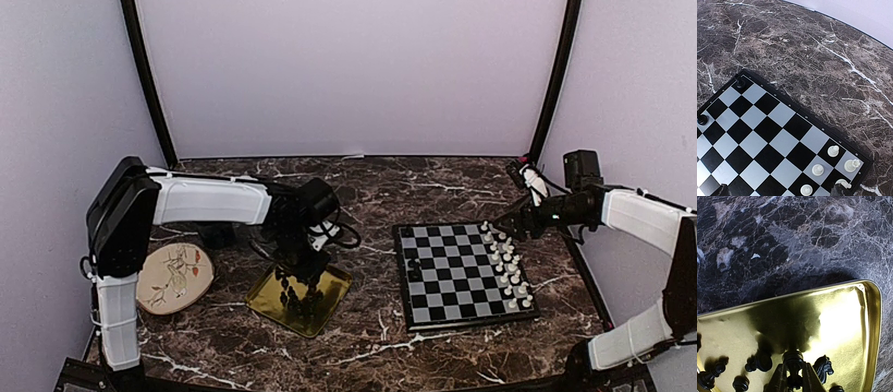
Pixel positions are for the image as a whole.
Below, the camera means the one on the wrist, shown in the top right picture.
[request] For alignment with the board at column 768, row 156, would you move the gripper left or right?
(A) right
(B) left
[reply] (B)
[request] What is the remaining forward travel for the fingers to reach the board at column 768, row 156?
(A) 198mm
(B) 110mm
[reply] (B)
